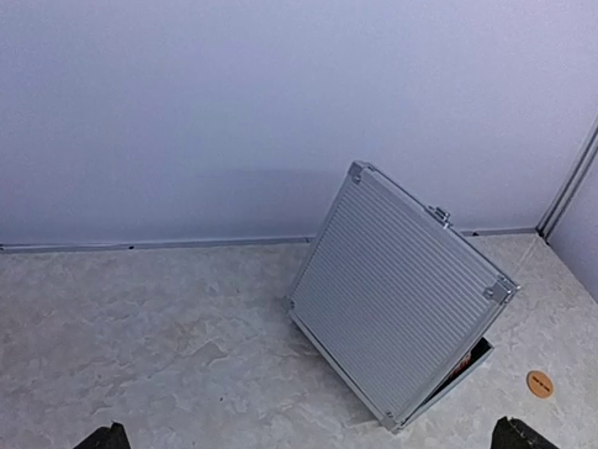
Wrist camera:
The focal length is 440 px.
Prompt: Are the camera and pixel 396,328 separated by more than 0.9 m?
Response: nope

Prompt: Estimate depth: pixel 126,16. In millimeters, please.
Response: 434 mm

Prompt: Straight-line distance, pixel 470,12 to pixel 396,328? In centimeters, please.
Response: 46.5 cm

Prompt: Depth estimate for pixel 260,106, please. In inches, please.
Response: 22.2 in

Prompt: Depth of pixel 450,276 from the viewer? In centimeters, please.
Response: 36.9 cm

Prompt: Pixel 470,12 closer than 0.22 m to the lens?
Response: nope

